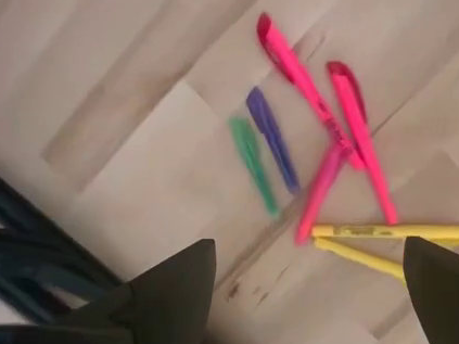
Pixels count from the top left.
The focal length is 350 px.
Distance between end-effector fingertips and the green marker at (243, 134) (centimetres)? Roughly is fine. 19 cm
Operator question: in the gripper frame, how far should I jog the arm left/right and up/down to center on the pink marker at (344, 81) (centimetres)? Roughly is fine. 4 cm to the right / 4 cm up
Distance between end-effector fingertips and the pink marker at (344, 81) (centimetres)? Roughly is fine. 19 cm
